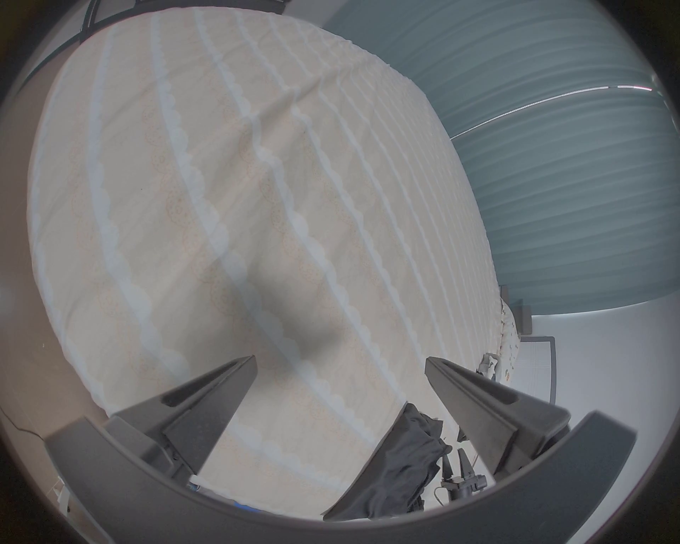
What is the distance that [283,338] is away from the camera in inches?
5.78

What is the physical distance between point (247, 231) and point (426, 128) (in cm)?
73.9

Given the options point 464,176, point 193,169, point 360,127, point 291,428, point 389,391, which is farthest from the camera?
point 464,176

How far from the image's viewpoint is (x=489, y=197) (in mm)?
1077

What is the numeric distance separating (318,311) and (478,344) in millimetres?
696

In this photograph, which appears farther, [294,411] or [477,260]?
[477,260]

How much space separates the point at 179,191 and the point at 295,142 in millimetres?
131

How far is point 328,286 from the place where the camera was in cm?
18.3

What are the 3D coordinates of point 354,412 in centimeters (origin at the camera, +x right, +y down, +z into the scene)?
(1.8, 16.4, 18.3)

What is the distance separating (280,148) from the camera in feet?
0.54

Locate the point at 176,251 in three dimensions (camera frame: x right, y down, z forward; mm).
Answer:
(-114, -14, 102)

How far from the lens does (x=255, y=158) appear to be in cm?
14.6

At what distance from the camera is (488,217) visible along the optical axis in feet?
3.79

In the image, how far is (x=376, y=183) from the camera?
257mm

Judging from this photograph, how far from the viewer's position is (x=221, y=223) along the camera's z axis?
4.90 inches

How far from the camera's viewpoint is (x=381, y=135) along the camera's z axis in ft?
0.96

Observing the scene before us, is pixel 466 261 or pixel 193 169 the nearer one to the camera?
pixel 193 169

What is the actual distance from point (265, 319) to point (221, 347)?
0.04 metres

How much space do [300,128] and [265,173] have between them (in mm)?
87

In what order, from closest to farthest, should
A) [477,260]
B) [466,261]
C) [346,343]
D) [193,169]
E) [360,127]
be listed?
[193,169] < [346,343] < [360,127] < [466,261] < [477,260]

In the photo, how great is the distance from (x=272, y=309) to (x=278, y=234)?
2.54 inches

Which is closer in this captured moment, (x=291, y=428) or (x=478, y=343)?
(x=291, y=428)

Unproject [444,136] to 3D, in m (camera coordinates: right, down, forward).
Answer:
(0.534, -0.688, 0.720)
